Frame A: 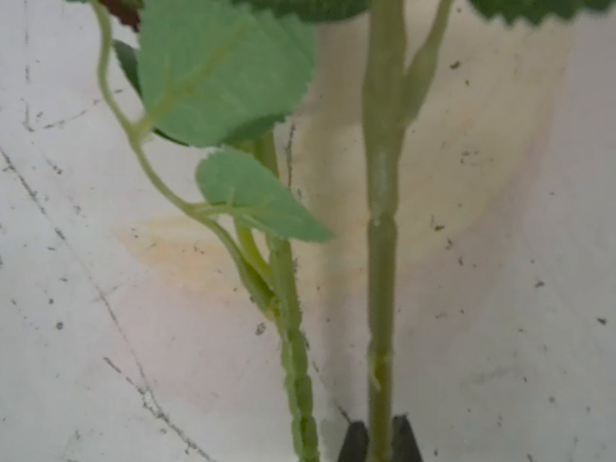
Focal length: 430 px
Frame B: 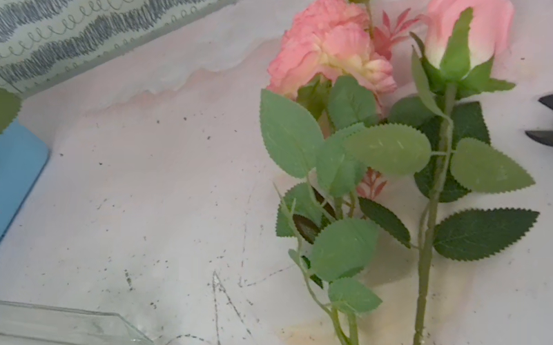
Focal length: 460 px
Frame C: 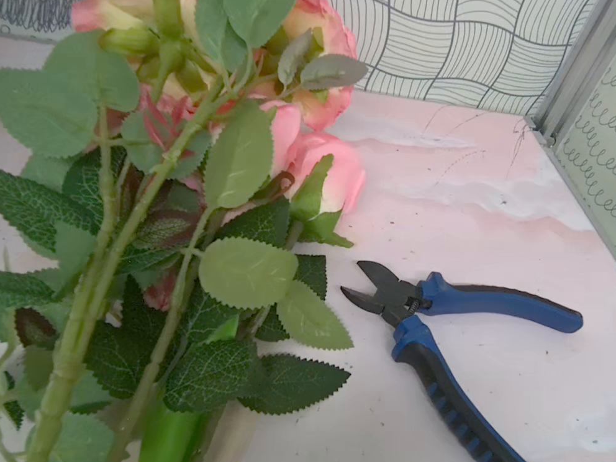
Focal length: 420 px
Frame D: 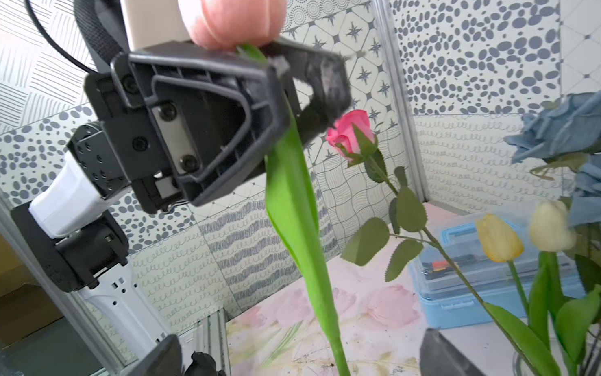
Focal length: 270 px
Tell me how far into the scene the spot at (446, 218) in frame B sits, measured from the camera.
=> The distance from the camera to the spot at (446, 218) in frame B is 27 centimeters.
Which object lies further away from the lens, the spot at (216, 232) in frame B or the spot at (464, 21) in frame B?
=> Depth comparison of the spot at (216, 232) in frame B and the spot at (464, 21) in frame B: the farther is the spot at (216, 232) in frame B.
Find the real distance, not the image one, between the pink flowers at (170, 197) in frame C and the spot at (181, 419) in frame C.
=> As the crow flies, the pink flowers at (170, 197) in frame C to the spot at (181, 419) in frame C is 9 centimeters.
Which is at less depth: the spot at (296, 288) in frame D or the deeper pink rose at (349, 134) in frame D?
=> Of the spot at (296, 288) in frame D and the deeper pink rose at (349, 134) in frame D, nearest the camera position is the deeper pink rose at (349, 134) in frame D.
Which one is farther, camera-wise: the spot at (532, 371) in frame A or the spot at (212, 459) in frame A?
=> Comparing how far the spot at (532, 371) in frame A and the spot at (212, 459) in frame A are from the camera, the farther is the spot at (212, 459) in frame A.
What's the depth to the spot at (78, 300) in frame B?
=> The spot at (78, 300) in frame B sits 37 centimeters from the camera.
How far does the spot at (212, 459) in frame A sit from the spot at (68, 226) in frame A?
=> The distance separating the spot at (68, 226) in frame A and the spot at (212, 459) in frame A is roughly 7 centimeters.
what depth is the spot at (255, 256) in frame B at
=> The spot at (255, 256) in frame B appears at a camera distance of 32 centimeters.
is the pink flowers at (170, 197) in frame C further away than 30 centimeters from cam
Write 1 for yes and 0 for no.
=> 0
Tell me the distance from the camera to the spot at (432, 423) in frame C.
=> The range from the camera to the spot at (432, 423) in frame C is 20 centimeters.
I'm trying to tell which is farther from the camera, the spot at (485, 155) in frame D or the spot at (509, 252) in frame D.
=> When the spot at (485, 155) in frame D and the spot at (509, 252) in frame D are compared by camera distance, the farther is the spot at (485, 155) in frame D.
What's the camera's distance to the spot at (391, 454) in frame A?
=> The depth of the spot at (391, 454) in frame A is 8 centimeters.
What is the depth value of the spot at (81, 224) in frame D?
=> By my estimate, the spot at (81, 224) in frame D is 33 centimeters from the camera.
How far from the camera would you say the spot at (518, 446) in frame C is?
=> Looking through the camera, the spot at (518, 446) in frame C is about 19 centimeters away.
